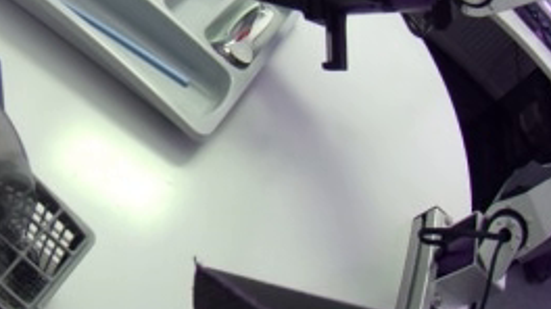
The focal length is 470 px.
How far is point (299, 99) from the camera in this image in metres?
0.538

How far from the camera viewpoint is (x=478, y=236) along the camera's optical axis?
437 millimetres

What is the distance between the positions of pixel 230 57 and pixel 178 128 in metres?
0.113

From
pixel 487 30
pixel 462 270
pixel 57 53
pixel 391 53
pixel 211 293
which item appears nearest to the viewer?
pixel 211 293

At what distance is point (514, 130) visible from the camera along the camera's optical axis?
1942 millimetres

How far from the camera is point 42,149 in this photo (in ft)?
1.142

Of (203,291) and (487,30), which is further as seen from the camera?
(487,30)

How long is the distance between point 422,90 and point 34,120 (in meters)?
0.557

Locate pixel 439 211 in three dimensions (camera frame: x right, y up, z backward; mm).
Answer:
(191, -62, -518)

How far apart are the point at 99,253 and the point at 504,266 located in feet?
1.232

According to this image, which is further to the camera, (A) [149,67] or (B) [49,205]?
(A) [149,67]

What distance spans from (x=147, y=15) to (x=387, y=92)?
351 mm

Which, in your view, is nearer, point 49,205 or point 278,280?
point 49,205

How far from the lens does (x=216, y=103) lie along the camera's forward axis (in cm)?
45.6

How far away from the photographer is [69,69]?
0.397 m

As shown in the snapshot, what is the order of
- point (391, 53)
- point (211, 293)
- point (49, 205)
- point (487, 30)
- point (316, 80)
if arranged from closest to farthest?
point (211, 293), point (49, 205), point (316, 80), point (391, 53), point (487, 30)

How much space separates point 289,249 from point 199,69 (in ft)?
0.630

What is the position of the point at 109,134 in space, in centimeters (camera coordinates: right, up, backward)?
(-14.2, 1.7, -38.9)

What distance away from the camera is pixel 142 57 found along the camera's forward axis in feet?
1.458

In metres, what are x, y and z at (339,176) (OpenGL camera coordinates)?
(0.070, -0.023, -0.513)

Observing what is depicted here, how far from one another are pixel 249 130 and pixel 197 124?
0.085 meters

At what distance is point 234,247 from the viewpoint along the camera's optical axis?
403mm

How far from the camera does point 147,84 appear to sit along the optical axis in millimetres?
385
